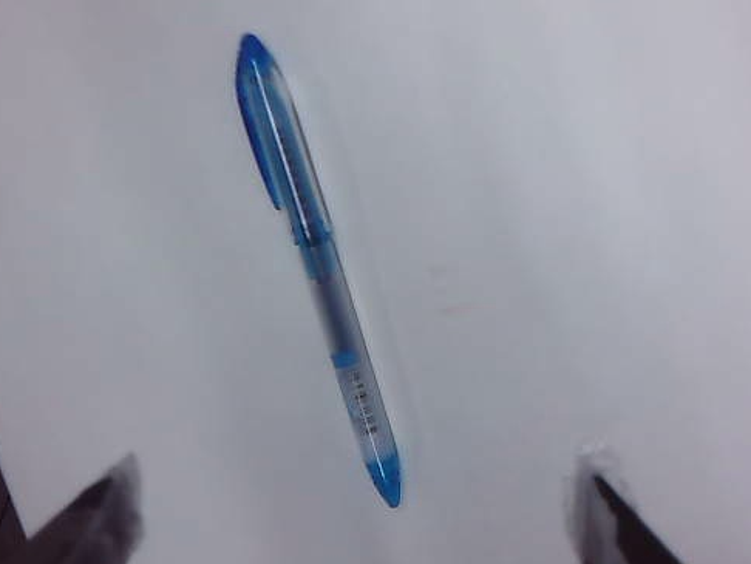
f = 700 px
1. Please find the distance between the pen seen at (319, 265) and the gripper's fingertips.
About 12.7 cm.
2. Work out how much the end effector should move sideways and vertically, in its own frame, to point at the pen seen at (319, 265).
Left: 2.1 cm, then down: 4.9 cm.
